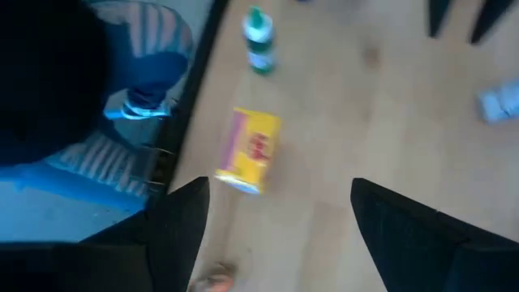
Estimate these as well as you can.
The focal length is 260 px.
The green-capped bottle's position minus the fingertip position, in camera axes x right, y down, z forward, units of cm: what is it? (-1.0, -13.5, 18.4)
